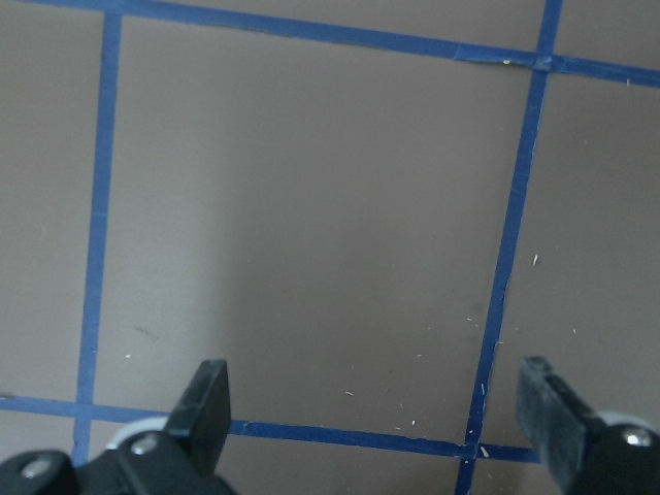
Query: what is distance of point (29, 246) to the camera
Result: ~27.7 centimeters.
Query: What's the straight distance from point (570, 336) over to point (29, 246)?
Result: ~32.5 centimeters.
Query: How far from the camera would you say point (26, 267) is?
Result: ~27.9 centimeters.
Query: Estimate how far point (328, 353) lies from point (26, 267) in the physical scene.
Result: ~18.3 centimeters.
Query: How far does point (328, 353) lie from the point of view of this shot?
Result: ~29.0 centimeters.
